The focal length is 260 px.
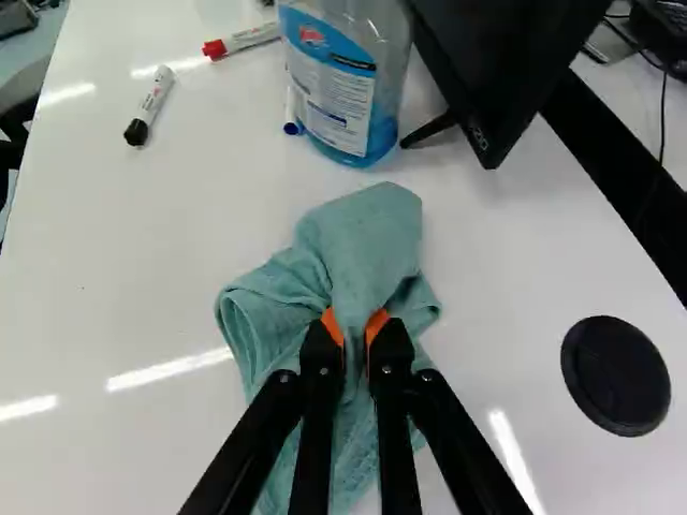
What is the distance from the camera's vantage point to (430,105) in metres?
0.30

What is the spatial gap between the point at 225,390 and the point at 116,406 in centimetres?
7.8

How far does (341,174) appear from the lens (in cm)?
26.5

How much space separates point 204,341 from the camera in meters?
0.20

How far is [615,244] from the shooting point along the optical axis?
237 millimetres

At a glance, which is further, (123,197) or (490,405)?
(123,197)

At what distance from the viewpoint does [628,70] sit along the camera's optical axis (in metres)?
0.32

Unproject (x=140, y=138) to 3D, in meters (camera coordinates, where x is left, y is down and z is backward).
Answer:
(0.230, -0.140, -0.273)

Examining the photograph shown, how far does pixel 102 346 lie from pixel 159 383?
5.8 centimetres

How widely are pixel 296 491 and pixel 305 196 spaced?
0.23 metres

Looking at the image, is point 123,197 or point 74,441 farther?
point 123,197

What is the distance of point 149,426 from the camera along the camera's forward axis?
6.97 inches

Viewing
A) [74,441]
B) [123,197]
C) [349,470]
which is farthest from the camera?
[123,197]

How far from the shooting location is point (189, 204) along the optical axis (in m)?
0.25

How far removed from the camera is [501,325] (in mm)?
209

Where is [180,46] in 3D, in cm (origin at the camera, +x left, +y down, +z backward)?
(23.1, -29.7, -33.4)

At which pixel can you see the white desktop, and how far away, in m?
[139,258], 0.225 m

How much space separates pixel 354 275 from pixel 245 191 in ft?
0.56

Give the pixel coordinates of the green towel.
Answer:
[370,231]
